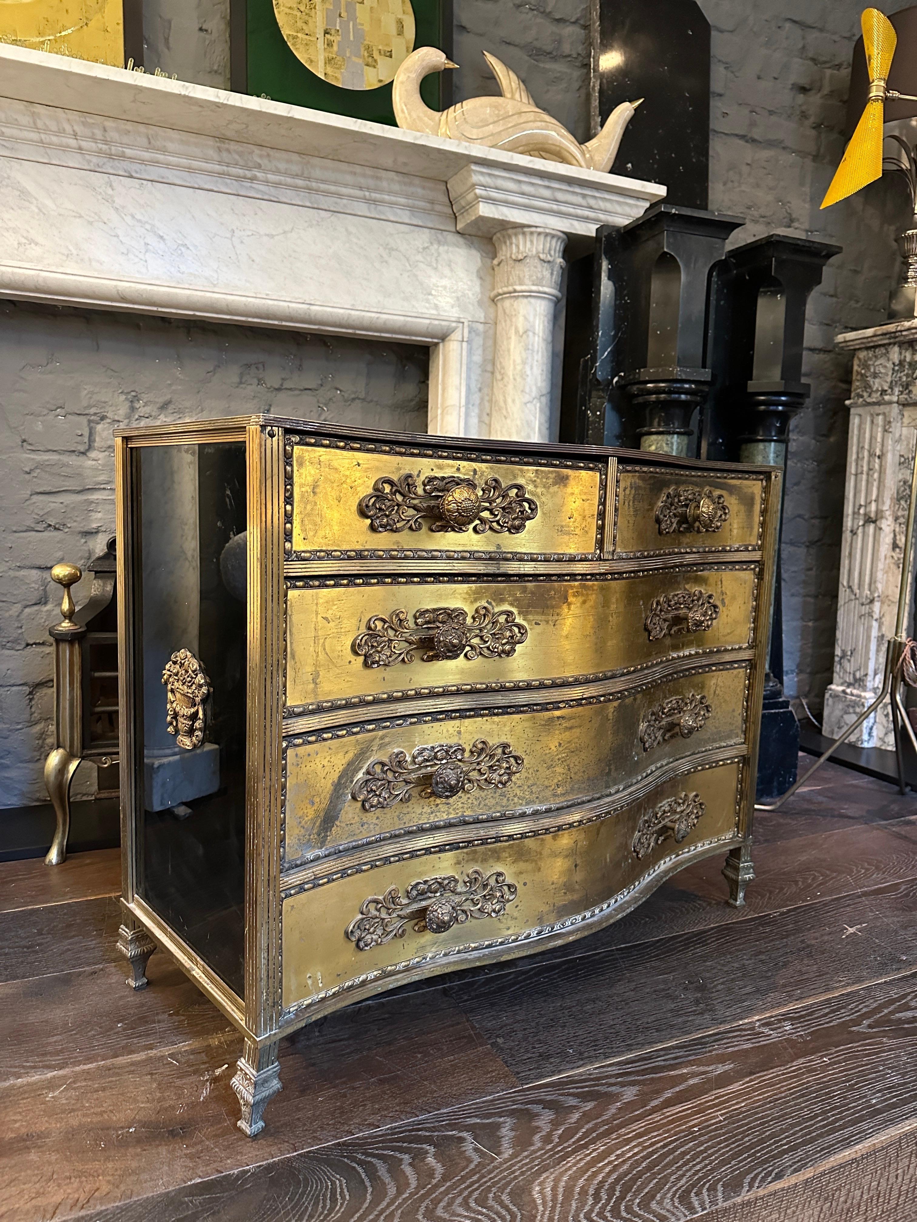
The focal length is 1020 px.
Question: What depth does the camera see the black turned column at column 764, row 421 at (m)? Reply in plain English.
Answer: Around 2.10 meters.

Question: Tell me if the black turned column at column 764, row 421 would slide into a 0.42 meters opening without touching the sides. Yes or no?
Answer: yes

Question: The black glass side panel at column 196, row 697, length end to end (m)? Reply in plain English.
Answer: Around 0.65 meters long.

